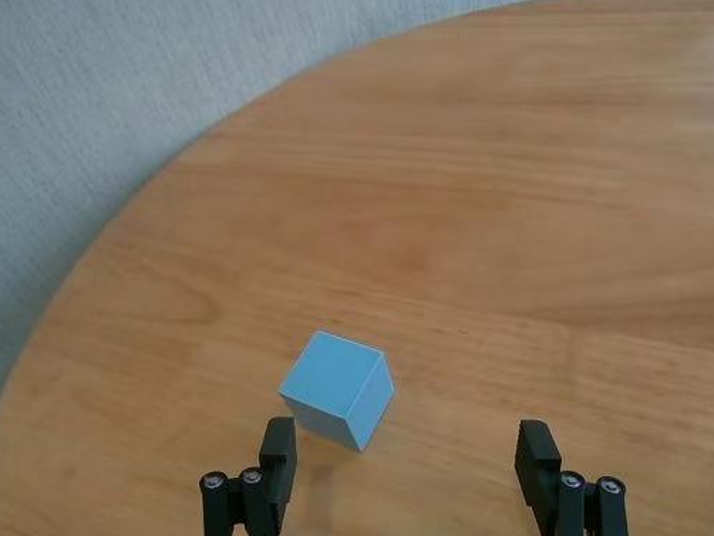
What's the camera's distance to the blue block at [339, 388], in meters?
Roughly 0.205 meters
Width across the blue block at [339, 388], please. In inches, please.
Roughly 1.6 inches
